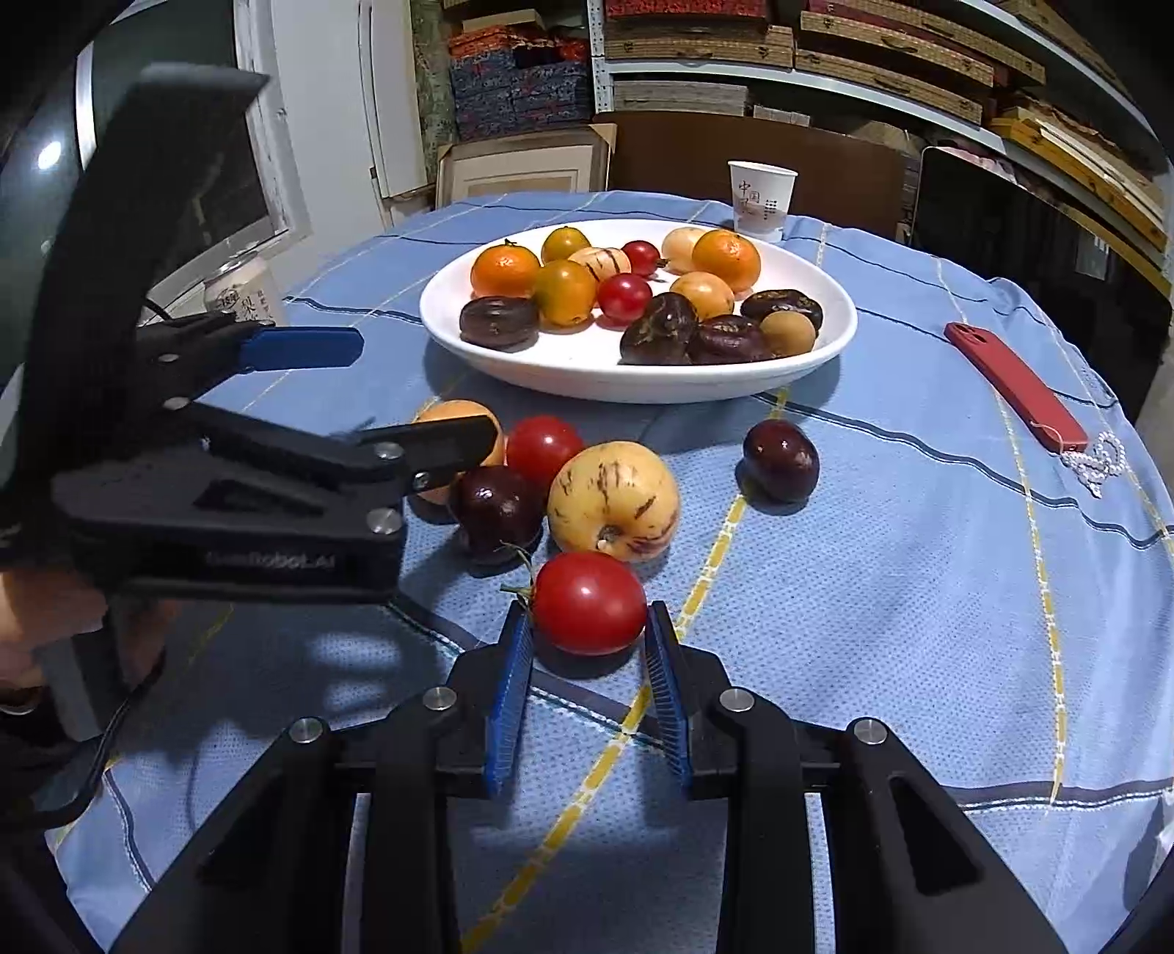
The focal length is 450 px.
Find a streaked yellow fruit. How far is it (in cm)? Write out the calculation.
Position in the image: (613, 500)
Opposite edges: (550, 487), (681, 512)
Apparent size = sqrt((681 - 550)**2 + (512 - 487)**2) = 133 px
True size ~ 4.0 cm
Depth = focal length * true size / apparent size = 450 * 4.0 / 133 = 13.5 cm
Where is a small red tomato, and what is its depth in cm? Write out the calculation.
Position in the image: (589, 602)
Opposite edges: (531, 604), (646, 604)
Apparent size = 646 - 531 = 115 px
True size ~ 3.0 cm
Depth = focal length * true size / apparent size = 450 * 3.0 / 115 = 11.7 cm
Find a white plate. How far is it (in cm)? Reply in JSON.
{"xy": [822, 352], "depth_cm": 16.6}
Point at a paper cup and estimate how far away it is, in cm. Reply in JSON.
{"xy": [760, 200], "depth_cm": 35.3}
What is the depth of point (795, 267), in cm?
25.9
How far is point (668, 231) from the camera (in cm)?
31.7
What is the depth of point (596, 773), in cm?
10.6
